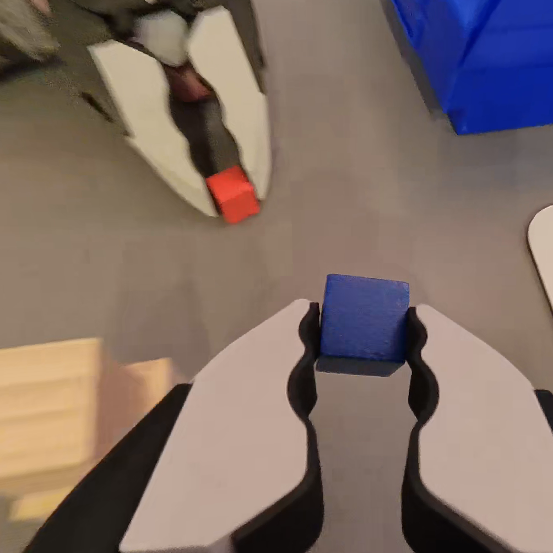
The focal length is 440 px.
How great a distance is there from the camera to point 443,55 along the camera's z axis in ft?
0.890

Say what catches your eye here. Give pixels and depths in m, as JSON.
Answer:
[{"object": "red cube", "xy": [233, 195], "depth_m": 0.267}, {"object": "slightly larger blue cube", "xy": [363, 323], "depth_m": 0.125}]

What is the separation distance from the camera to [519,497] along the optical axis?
6.1cm

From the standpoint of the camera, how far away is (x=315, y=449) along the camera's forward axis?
0.250 feet

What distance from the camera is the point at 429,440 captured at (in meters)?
0.074

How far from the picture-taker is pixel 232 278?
10.37 inches

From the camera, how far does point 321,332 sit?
0.126 meters

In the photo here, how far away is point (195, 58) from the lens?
25.6 centimetres
